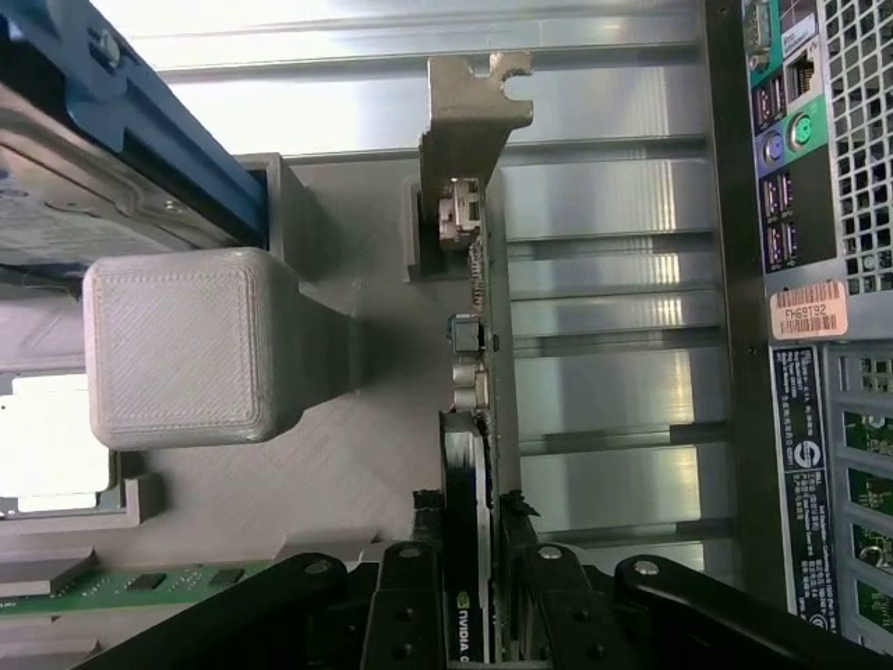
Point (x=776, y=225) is 29 millimetres above the work surface.
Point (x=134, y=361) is 142 millimetres above the work surface.
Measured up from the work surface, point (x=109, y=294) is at 142 millimetres.
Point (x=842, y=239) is 60 millimetres above the work surface.
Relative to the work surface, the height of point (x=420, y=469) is 0 millimetres.
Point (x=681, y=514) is 0 millimetres above the work surface.
